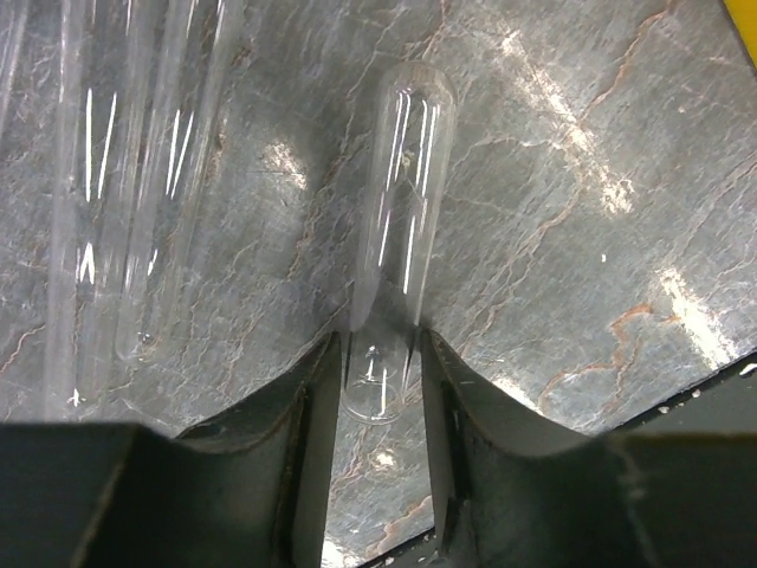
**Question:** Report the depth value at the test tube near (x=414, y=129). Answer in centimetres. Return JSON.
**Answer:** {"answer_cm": 12.2}

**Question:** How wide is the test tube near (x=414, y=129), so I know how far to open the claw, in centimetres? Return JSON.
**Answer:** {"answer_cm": 2.1}

